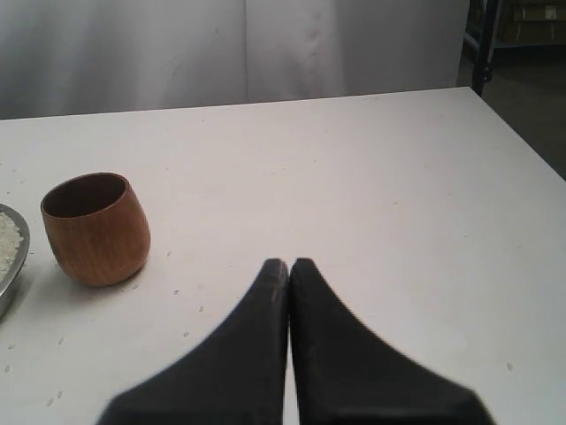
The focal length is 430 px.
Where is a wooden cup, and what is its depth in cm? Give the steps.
Location: (95, 221)
Edge pixels: (78, 177), (116, 282)
Size in pixels = √((116 - 78)² + (282 - 177)²) = 112 px
Actual size ≈ 9.4 cm
Depth = focal length · actual size / size in pixels = 430 · 9.4 / 112 = 36.1 cm
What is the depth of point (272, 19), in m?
0.759
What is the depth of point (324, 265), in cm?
37.7
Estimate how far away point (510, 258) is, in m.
0.374
